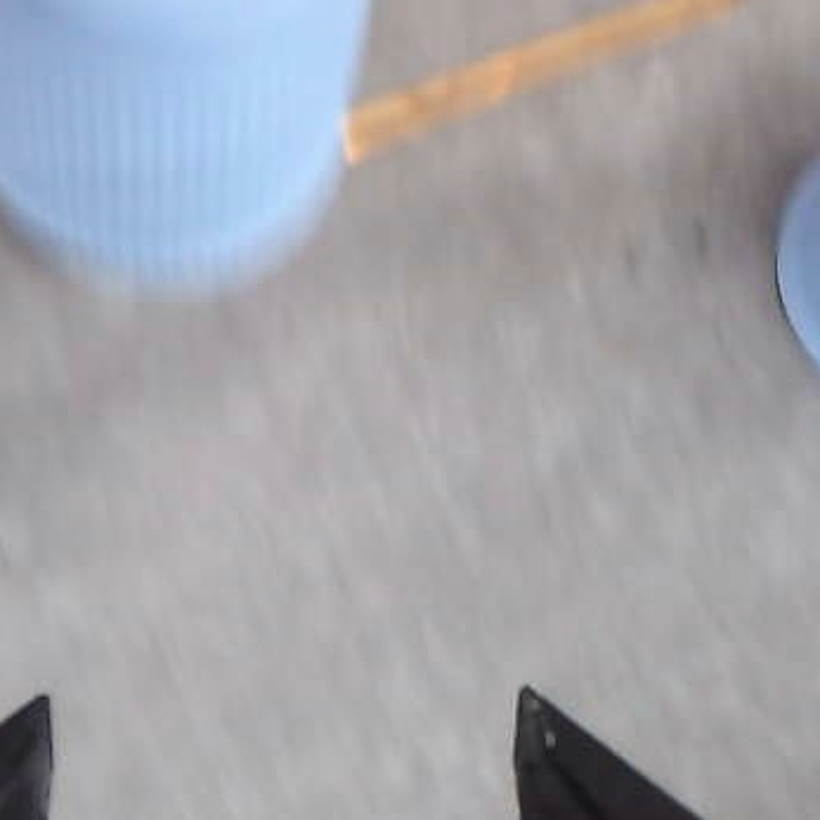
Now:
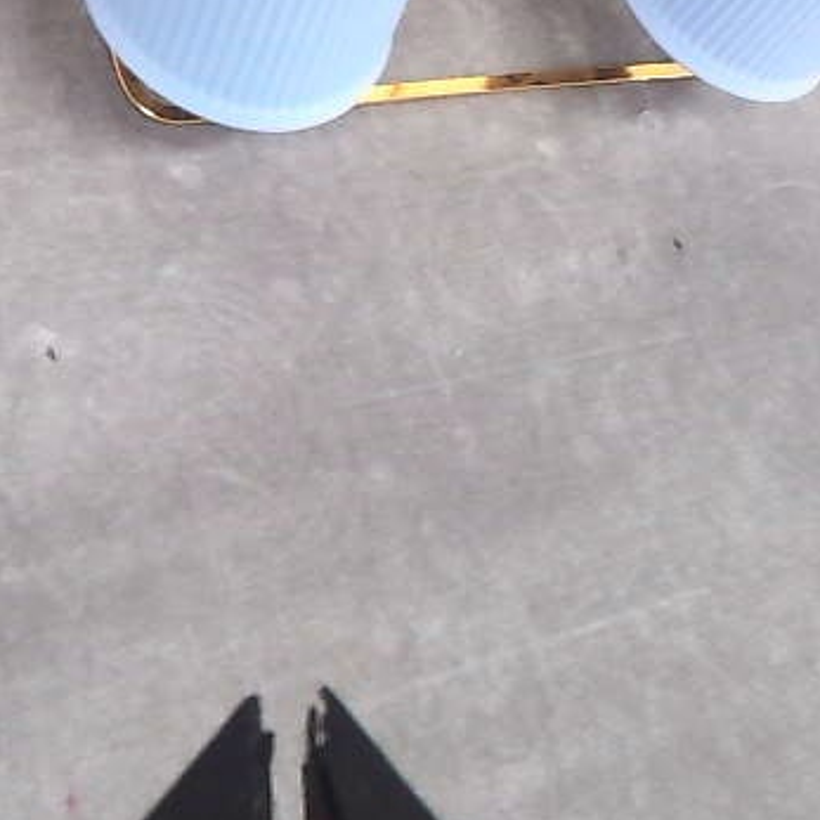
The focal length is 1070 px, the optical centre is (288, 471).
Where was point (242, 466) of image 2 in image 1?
[223, 624]
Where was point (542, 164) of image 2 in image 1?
[530, 166]
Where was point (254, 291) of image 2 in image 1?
[210, 418]
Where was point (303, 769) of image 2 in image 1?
on the gripper
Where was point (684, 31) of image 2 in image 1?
moved
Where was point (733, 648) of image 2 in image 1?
[784, 701]
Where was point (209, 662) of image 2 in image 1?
out of view
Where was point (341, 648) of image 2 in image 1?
[353, 799]
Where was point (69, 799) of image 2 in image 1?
out of view
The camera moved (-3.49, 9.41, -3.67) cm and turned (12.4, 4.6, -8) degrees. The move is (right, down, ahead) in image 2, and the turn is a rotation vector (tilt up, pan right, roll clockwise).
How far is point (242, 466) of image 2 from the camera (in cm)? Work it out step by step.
Match in image 1: (223, 624)
Lens distortion: small
With the camera's turn undone = (223, 624) rotated by (-12.4, -4.6, 8) degrees = (91, 856)
Parallax in y = 856 − 466 = 390 px
Pixels from centre = 856 − 471 = 385 px
Depth = (focal length × move down − pixels from centre × move ahead) ÷ parallax = (1070 × 9.41 − 385 × (-3.67)) ÷ 390 = (10068.7 − (-1412.95)) ÷ 390 = 11481.65 ÷ 390 = 29.4 cm
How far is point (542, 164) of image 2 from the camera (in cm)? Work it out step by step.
Match in image 1: (530, 166)
Lens distortion: small
With the camera's turn undone = (530, 166) rotated by (-12.4, -4.6, 8) degrees = (457, 436)
Parallax in y = 436 − 164 = 272 px
Pixels from centre = 436 − 471 = -35 px
Depth = (focal length × move down − pixels from centre × move ahead) ÷ parallax = (1070 × 9.41 − (-35) × (-3.67)) ÷ 272 = (10068.7 − 128.45) ÷ 272 = 9940.25 ÷ 272 = 36.5 cm
